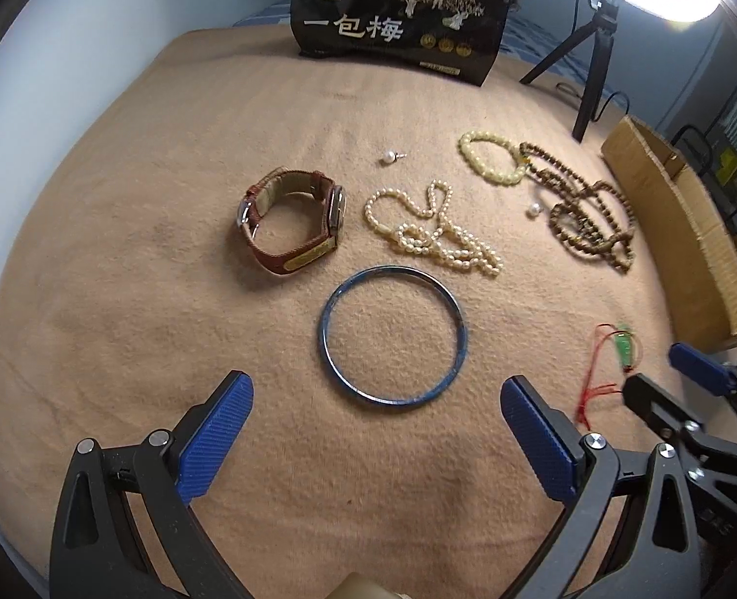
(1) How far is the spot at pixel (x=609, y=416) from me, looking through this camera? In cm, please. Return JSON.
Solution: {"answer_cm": 12.9}
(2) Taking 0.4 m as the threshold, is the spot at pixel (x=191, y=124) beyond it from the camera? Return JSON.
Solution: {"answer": false}
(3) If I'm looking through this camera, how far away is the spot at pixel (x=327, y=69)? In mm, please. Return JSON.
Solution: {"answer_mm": 248}
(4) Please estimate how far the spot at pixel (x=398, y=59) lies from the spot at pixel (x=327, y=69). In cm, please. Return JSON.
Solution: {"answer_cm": 8.2}
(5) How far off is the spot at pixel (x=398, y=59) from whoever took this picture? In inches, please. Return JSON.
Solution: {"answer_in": 10.1}
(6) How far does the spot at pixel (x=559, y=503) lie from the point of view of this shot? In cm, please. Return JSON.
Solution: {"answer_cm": 10.9}
